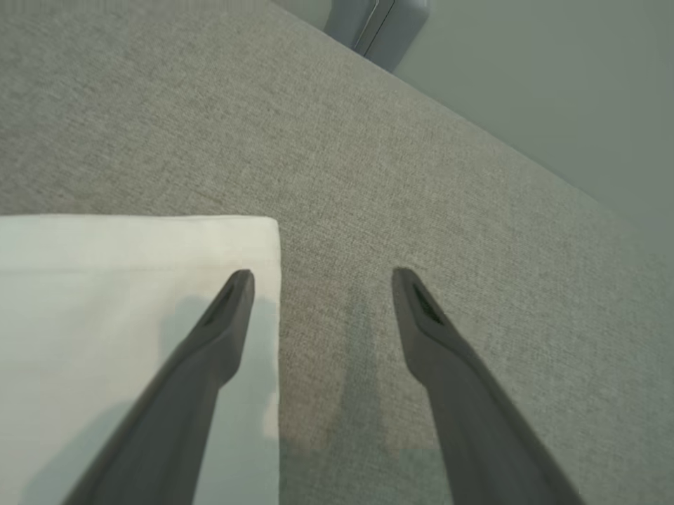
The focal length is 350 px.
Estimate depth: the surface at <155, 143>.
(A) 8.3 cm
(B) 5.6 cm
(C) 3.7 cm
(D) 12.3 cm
D
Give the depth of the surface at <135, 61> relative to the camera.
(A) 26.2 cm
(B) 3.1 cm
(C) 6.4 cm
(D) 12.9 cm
D
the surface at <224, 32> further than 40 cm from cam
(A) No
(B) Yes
A
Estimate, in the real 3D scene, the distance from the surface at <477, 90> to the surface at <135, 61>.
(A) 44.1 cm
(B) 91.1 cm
A
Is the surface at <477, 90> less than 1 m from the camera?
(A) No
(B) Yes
B
